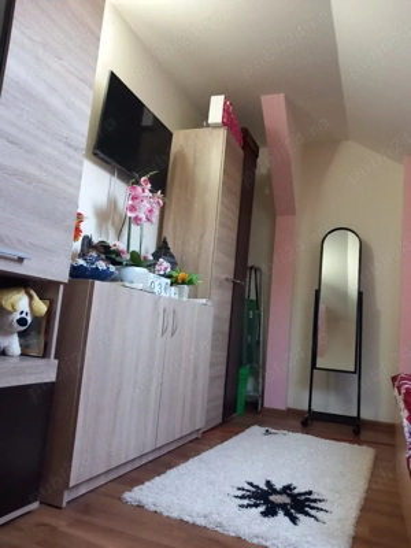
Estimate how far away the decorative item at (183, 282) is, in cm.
238.0
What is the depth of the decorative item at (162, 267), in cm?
230.9
